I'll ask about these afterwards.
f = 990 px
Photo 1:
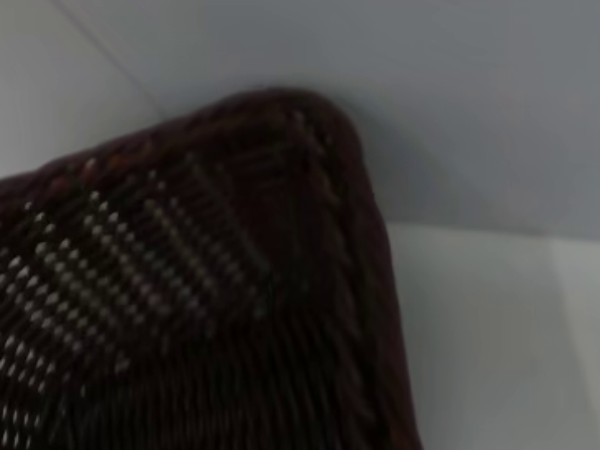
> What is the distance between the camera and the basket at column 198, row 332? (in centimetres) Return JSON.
{"result_cm": 41.5}
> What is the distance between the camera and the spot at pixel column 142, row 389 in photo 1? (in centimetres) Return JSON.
{"result_cm": 41.3}
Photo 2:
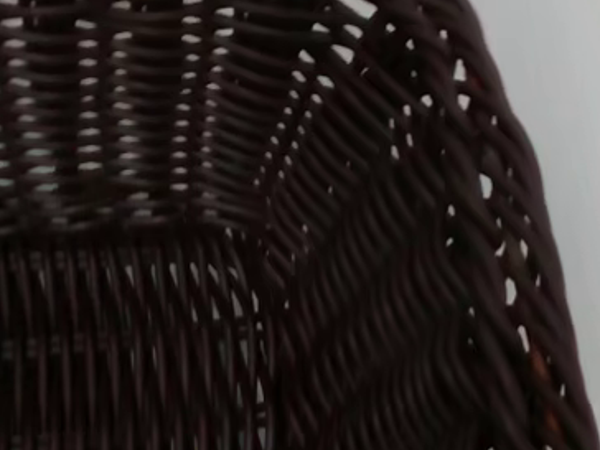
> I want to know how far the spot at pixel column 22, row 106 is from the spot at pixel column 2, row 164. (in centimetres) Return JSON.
{"result_cm": 2.6}
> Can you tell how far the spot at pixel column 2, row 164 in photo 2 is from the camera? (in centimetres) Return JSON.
{"result_cm": 28.6}
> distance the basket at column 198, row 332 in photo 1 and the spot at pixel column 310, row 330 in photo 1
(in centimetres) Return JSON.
{"result_cm": 5.2}
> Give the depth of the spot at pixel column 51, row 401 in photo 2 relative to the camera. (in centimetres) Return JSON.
{"result_cm": 29.2}
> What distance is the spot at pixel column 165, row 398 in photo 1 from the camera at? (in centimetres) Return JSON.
{"result_cm": 40.7}
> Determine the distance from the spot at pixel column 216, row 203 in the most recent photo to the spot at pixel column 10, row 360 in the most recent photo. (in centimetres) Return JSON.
{"result_cm": 7.7}
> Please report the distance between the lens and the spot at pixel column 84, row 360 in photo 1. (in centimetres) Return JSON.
{"result_cm": 42.4}
